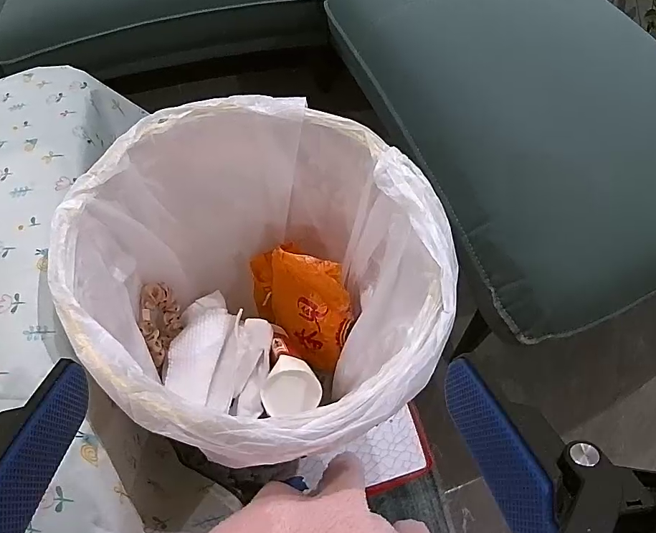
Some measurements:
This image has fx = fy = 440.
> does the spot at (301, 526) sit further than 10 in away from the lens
No.
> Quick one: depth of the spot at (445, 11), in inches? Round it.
~23 in.
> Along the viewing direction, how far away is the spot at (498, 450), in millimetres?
~88 mm.
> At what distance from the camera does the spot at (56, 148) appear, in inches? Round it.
~13 in.
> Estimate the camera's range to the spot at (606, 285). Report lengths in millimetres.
~422 mm.
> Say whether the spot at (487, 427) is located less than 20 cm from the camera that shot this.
Yes.
